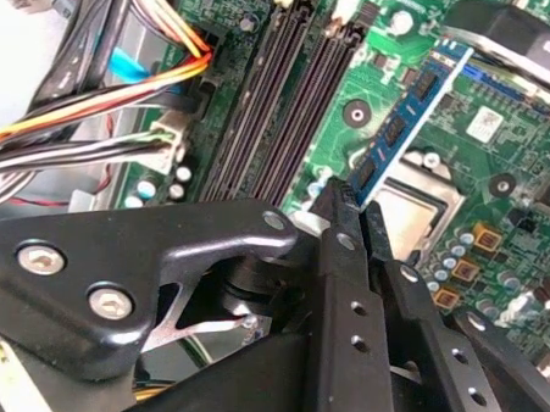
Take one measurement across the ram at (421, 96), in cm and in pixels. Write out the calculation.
Real size ~ 5.7 cm
Endpoints: (356, 194), (457, 44)
Size in pixels = sqrt((457 - 356)**2 + (194 - 44)**2) = 181 px
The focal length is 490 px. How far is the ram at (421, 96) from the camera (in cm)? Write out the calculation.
Distance from the camera = focal length * real size / size in pixels = 490 * 5.7 / 181 = 15.4 cm
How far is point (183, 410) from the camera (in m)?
0.066
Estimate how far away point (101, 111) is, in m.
0.153
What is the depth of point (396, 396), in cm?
8.8
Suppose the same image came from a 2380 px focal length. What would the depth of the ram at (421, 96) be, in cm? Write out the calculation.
Distance from the camera = focal length * real size / size in pixels = 2380 * 5.7 / 181 = 75.0 cm
